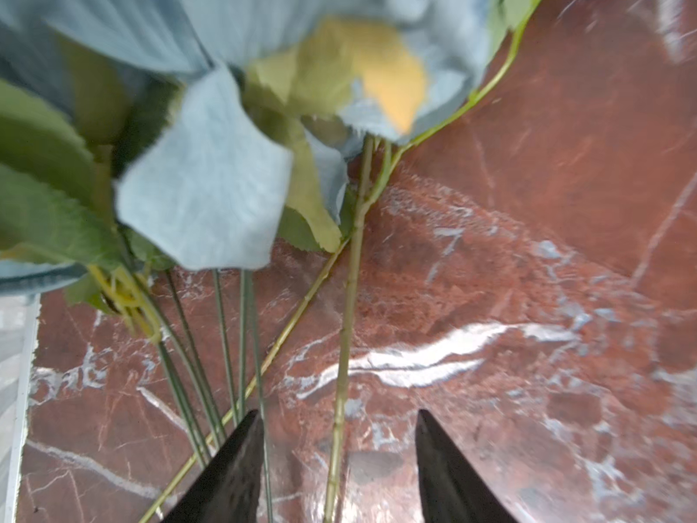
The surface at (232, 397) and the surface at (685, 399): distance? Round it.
19cm
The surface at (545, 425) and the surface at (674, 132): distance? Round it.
12cm
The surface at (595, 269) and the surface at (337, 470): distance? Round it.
14cm
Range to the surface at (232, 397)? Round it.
15cm
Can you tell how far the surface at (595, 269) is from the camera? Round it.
12cm
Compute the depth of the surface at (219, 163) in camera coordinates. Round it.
6cm
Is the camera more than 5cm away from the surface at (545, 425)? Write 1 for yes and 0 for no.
1
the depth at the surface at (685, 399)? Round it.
12cm
